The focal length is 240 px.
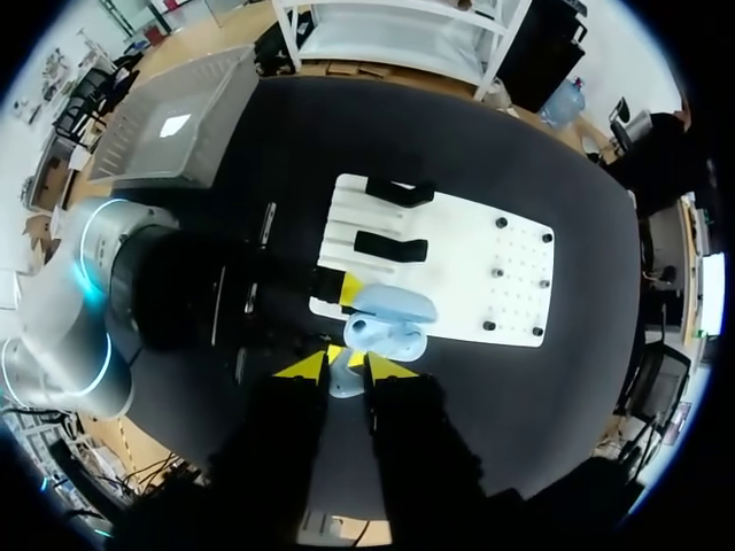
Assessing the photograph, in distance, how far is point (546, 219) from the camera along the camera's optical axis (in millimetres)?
252

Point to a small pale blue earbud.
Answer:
(346,380)

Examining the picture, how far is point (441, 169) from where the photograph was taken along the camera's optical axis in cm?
26.4

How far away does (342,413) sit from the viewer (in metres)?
0.239

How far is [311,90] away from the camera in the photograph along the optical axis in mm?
286

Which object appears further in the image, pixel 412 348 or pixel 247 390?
pixel 247 390

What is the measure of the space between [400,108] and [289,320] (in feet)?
1.006

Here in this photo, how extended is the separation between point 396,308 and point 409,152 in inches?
8.75

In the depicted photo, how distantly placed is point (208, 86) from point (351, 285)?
0.448 meters

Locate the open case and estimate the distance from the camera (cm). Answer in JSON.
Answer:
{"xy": [387, 320], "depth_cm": 13.5}

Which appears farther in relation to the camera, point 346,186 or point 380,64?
point 380,64

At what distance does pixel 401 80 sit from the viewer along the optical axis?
3.566 ft

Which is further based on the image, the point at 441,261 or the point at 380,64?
the point at 380,64

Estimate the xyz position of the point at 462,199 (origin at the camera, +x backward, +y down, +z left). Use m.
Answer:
(-0.254, -0.080, -0.126)

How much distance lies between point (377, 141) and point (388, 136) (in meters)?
0.018

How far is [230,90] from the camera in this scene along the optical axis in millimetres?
230

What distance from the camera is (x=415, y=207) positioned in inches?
9.59

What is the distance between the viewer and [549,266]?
24.2 cm

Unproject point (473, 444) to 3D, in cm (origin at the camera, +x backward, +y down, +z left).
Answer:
(-22.7, 23.4, -15.8)
